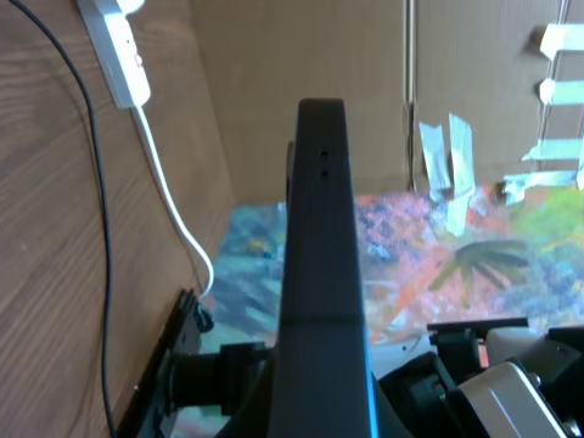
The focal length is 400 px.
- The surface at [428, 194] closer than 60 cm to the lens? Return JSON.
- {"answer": false}
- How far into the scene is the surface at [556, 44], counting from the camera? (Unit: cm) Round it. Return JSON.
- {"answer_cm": 79}
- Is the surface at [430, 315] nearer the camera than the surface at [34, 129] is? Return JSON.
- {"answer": false}
